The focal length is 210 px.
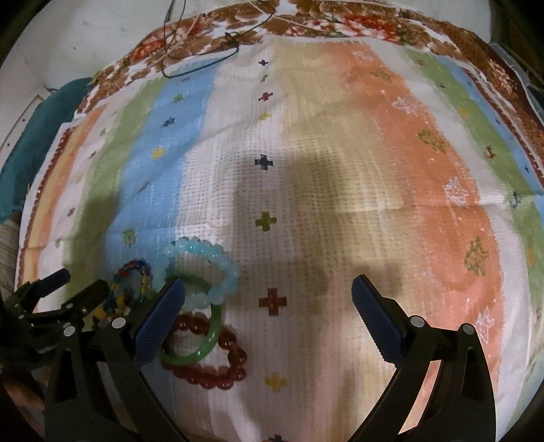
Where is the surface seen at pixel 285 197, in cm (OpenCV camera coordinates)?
(1.1, -2.0, 16.3)

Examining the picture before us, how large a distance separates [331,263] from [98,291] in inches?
7.31

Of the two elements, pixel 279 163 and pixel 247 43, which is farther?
pixel 247 43

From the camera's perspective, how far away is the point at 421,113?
0.626 feet

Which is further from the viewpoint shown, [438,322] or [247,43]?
[247,43]

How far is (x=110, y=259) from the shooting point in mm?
174

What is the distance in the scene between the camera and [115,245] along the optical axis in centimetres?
17.9

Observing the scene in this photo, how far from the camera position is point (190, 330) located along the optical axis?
134 millimetres

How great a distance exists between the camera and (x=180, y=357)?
119 mm

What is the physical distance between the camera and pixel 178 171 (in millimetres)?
194

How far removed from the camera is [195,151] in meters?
0.200

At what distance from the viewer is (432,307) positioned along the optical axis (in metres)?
0.113

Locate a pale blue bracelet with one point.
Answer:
(203, 268)

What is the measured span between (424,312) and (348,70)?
32.5 cm

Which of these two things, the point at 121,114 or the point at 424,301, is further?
the point at 121,114

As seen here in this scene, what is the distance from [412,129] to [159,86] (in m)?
0.438

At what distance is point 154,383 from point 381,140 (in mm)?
308

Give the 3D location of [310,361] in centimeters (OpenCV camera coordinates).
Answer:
(2.6, 9.1, 11.4)
